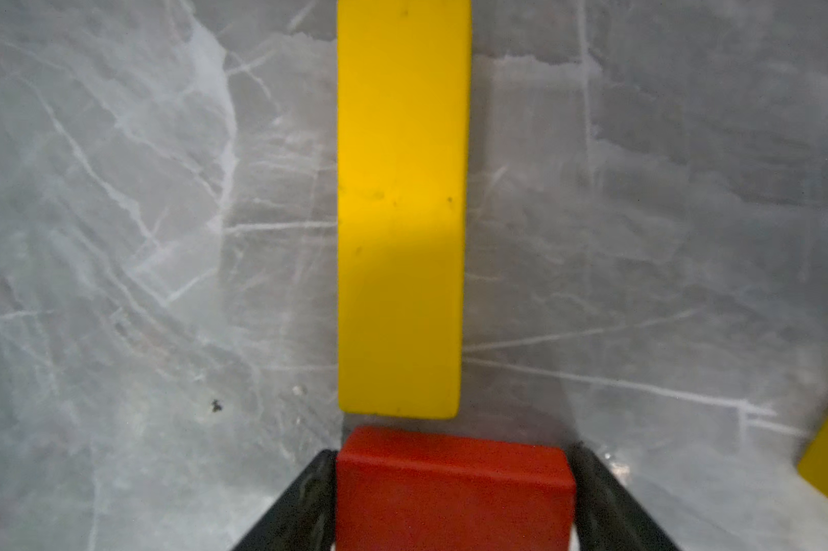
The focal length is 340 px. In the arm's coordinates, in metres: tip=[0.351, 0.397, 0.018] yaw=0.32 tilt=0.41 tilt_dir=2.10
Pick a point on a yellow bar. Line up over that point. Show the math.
Yellow bar: at (400, 203)
Where the gripper would land: (441, 471)
Offset right in the picture ≈ -0.009 m
Offset up in the picture ≈ 0.066 m
Picture right, in the arm's axes = (cos(yaw), sin(yaw)) = (cos(0.32), sin(0.32)) = (0.949, 0.315)
Picture up, in the arm's axes = (-sin(yaw), cos(yaw)) = (-0.315, 0.949)
Move = offset right × picture right + offset up × picture up = -0.009 × (0.949, 0.315) + 0.066 × (-0.315, 0.949) = (-0.029, 0.060) m
New position = tip + move = (0.351, 0.397) + (-0.029, 0.060) = (0.322, 0.457) m
Distance to move = √((-0.029)² + 0.060²) = 0.067 m
Lined up before the move (within 0.02 m)? 0.067 ≥ 0.02, so no
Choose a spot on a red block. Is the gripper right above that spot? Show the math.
Red block: at (453, 504)
Where the gripper would land: (441, 471)
Offset right in the picture ≈ 0.004 m
Offset up in the picture ≈ -0.001 m
Picture right, in the arm's axes = (cos(yaw), sin(yaw)) = (cos(0.32), sin(0.32)) = (0.949, 0.315)
Picture up, in the arm's axes = (-sin(yaw), cos(yaw)) = (-0.315, 0.949)
Move = offset right × picture right + offset up × picture up = 0.004 × (0.949, 0.315) + (-0.001) × (-0.315, 0.949) = (0.004, 0.000) m
New position = tip + move = (0.351, 0.397) + (0.004, 0.000) = (0.355, 0.397) m
Distance to move = √(0.004² + 0.000²) = 0.004 m
Lined up (within 0.02 m)? 0.004 < 0.02, so yes
